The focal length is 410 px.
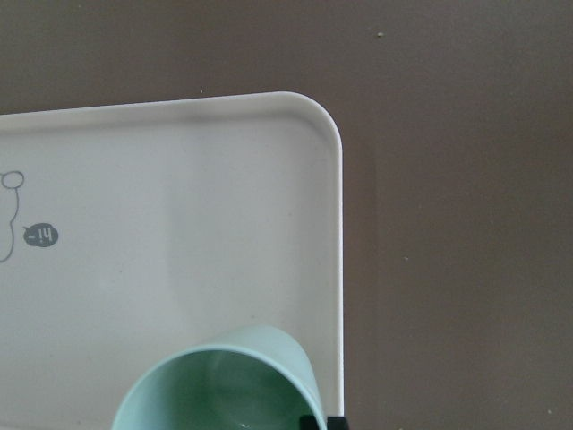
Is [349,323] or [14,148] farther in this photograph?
[14,148]

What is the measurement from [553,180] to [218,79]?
7.44 inches

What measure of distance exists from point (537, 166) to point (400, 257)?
0.266 feet

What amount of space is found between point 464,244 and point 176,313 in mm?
169

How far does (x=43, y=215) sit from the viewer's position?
0.905 ft

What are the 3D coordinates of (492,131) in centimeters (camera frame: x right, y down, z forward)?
(10.5, -4.2, 21.1)

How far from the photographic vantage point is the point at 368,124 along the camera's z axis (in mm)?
226

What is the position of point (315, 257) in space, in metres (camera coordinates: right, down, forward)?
(0.016, 0.025, 0.231)

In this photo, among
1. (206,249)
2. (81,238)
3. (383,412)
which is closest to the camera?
(383,412)

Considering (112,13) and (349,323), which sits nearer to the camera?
(349,323)

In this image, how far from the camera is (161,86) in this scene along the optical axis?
0.257 m

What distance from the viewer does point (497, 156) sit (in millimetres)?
210

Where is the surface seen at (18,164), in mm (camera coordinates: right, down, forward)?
(-183, -34, 281)

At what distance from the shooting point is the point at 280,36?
0.239 meters

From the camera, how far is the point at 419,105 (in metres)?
0.220

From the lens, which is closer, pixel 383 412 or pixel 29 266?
pixel 383 412

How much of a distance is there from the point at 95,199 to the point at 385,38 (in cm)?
20.1

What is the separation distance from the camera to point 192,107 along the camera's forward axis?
0.817 ft

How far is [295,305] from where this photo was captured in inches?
9.21

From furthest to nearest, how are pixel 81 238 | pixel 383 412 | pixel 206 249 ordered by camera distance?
1. pixel 81 238
2. pixel 206 249
3. pixel 383 412

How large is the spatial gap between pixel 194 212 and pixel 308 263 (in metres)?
0.075

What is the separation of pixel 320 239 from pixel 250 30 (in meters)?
0.129

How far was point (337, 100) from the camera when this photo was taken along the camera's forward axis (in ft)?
0.756
